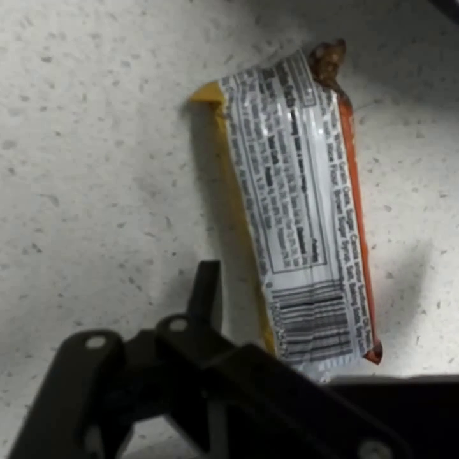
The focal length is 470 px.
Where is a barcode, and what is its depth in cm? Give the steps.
Position in the image: (310, 303)
Edge pixels: (282, 328), (348, 315)
Apparent span = sqrt((348 - 282)^2 + (328 - 315)^2) = 67 px
Real span ≈ 2.3 cm
Depth = focal length * real span / apparent span = 470 * 2.3 / 67 = 16.1 cm
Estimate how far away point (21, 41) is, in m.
0.143
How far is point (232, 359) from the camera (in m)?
0.093
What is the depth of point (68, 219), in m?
0.166
